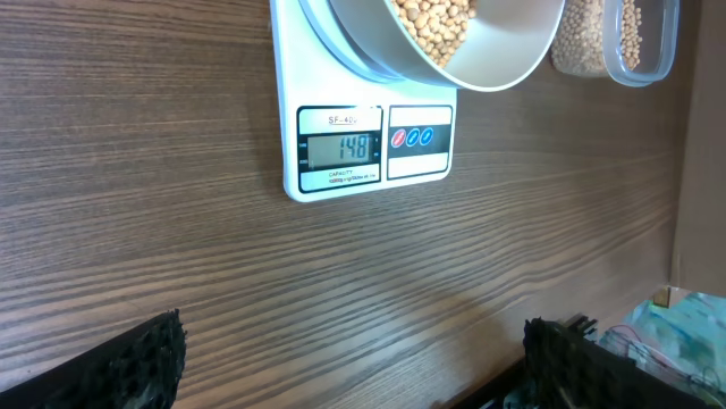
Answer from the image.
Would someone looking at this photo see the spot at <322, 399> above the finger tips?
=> No.
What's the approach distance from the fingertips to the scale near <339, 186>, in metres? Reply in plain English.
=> The approach-axis offset between the TCP and the scale near <339, 186> is 0.163 metres.
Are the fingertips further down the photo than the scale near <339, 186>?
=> Yes.
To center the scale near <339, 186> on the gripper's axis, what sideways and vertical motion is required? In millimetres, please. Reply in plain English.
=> Aligning the claw with the scale near <339, 186> in the gripper's own frame takes 16 millimetres left and 28 millimetres down.
